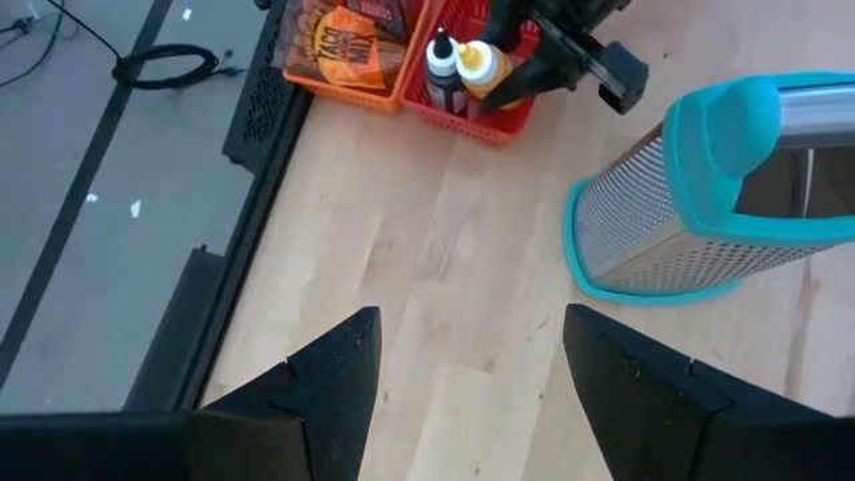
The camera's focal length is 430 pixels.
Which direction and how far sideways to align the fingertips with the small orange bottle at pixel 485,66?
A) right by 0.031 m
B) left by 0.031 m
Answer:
A
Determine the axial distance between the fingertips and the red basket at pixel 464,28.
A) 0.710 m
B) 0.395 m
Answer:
B
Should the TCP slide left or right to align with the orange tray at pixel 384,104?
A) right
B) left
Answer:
B
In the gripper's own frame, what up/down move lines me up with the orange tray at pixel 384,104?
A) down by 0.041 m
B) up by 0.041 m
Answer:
B
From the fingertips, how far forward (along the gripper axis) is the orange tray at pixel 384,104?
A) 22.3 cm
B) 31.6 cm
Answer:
B
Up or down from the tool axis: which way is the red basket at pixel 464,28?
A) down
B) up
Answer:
B
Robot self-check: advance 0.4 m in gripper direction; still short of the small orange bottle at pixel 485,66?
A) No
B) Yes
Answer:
A
